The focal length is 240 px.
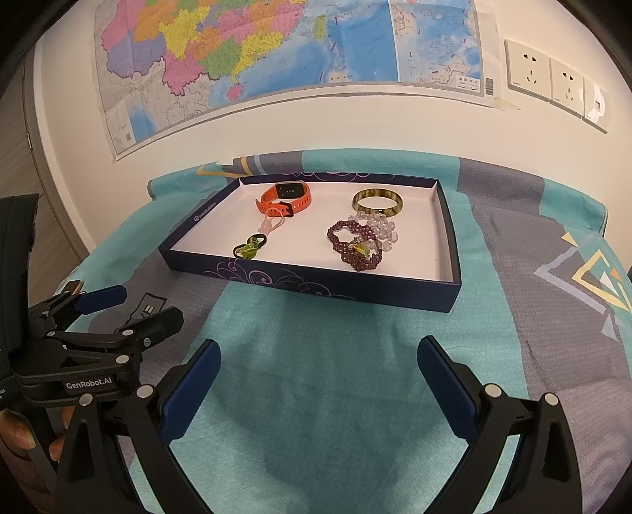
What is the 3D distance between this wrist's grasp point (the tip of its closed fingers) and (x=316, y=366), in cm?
3.3

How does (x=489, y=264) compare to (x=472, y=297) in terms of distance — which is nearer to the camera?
(x=472, y=297)

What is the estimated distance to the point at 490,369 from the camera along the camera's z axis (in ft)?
0.405

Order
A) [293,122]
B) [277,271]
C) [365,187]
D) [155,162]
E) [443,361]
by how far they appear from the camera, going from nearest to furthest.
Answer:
[443,361] < [277,271] < [365,187] < [293,122] < [155,162]

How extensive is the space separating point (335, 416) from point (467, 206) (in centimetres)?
28.5

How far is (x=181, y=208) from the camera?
1.268 feet

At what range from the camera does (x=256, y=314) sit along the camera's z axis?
0.621 feet

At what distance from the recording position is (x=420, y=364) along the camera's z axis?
10.6 centimetres

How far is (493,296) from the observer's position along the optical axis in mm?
165

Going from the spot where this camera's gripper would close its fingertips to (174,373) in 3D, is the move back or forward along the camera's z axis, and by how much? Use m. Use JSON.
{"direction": "back", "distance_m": 0.054}

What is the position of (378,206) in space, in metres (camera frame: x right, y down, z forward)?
(0.075, -0.081, 0.282)

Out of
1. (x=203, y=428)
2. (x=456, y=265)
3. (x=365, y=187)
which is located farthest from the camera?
(x=365, y=187)

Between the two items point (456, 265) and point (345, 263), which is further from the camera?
point (345, 263)

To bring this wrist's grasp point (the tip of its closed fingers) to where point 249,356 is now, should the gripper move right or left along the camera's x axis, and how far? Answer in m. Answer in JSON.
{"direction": "left", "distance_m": 0.050}

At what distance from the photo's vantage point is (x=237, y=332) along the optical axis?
0.179m

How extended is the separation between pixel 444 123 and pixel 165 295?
1.437 ft

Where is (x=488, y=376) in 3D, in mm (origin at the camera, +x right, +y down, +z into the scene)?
(113, 68, 120)

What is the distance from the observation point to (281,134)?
369 mm

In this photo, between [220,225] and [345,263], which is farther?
[220,225]

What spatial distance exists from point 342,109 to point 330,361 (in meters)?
0.355

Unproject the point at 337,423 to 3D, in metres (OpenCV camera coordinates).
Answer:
(0.011, 0.087, 0.121)

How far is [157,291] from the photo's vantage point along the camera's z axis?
226 mm

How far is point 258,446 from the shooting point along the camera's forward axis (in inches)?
4.45

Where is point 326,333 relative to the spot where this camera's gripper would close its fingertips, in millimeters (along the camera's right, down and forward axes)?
(5, 6, 39)

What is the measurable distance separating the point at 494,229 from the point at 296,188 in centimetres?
26.0

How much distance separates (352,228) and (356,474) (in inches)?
8.35

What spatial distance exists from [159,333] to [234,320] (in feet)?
0.240
